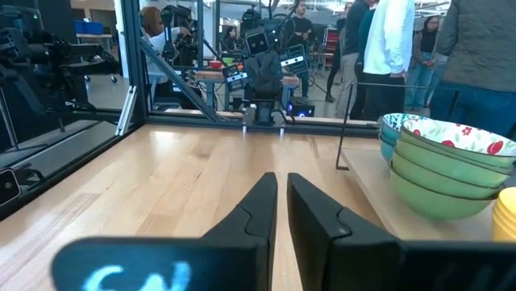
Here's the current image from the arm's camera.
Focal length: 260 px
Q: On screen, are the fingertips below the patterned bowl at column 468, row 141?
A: Yes.
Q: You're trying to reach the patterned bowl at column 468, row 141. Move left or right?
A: right
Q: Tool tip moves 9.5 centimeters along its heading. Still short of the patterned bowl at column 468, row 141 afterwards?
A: Yes.
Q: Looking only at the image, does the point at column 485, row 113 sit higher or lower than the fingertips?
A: Higher.
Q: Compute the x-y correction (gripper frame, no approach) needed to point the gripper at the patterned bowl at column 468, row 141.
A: Right 26.8 centimeters, down 6.1 centimeters.
